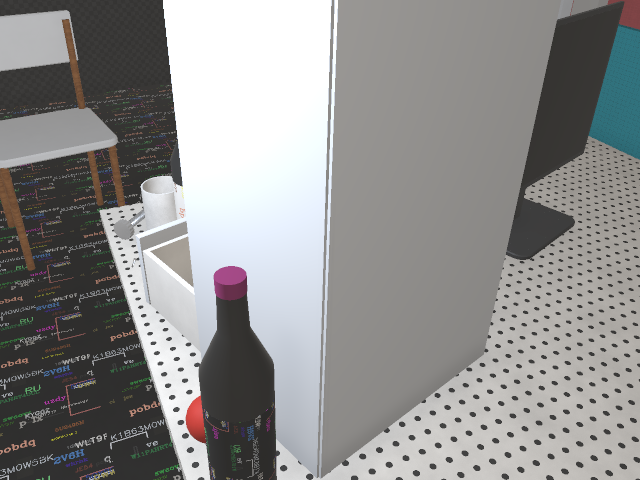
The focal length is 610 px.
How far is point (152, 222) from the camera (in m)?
1.159
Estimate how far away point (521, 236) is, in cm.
118.9
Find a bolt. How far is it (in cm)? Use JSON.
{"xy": [128, 227], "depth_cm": 114.7}
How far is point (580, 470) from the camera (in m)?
0.743
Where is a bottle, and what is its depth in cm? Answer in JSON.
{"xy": [237, 389], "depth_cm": 58.3}
